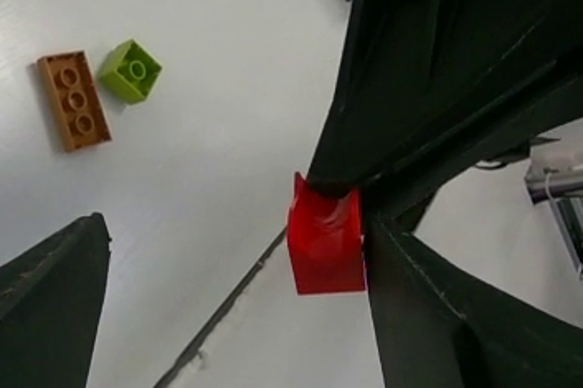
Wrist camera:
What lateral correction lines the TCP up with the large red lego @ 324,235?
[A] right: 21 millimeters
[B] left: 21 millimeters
[A] right: 21 millimeters
